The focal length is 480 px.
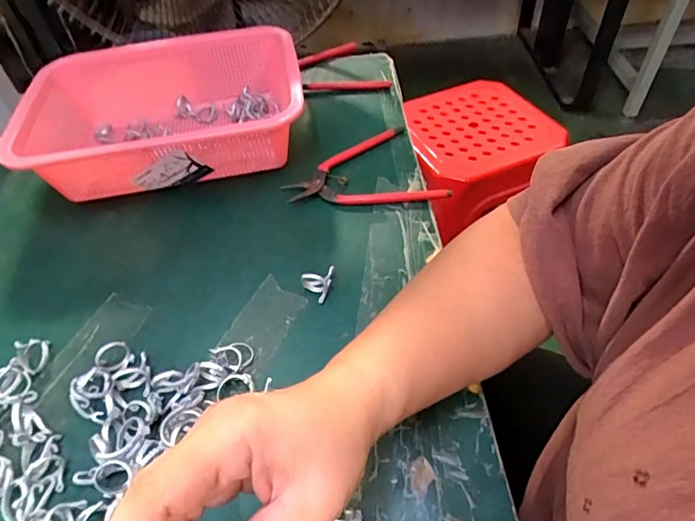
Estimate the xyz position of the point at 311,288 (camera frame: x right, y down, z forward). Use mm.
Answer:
(-28, 21, 371)

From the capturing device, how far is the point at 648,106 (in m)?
1.838

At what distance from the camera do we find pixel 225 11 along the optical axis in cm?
52.3

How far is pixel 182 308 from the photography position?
1.238 ft

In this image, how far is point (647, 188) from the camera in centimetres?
24.3

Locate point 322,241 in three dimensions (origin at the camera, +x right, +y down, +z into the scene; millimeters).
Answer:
(-22, -16, 414)

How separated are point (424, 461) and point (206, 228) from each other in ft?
0.879

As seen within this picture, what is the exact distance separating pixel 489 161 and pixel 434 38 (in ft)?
4.179

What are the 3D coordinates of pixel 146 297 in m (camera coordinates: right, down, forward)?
(-0.162, 0.029, 0.385)

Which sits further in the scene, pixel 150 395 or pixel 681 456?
pixel 150 395

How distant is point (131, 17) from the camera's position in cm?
57.8

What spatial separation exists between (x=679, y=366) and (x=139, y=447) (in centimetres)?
29.0

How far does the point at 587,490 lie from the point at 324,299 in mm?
208

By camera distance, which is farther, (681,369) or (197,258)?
(197,258)

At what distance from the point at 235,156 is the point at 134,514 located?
328mm

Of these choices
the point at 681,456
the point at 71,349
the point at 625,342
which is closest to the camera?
the point at 681,456

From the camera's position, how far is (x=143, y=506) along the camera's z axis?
0.541ft

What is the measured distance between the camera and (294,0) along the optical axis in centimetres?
52.5

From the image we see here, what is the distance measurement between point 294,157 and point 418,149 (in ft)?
1.480

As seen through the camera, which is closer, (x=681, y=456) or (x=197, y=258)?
(x=681, y=456)

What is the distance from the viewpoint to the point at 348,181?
1.478 feet

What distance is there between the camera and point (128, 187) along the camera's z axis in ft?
1.474

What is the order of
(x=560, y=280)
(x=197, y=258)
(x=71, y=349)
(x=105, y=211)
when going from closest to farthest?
(x=560, y=280) → (x=71, y=349) → (x=197, y=258) → (x=105, y=211)
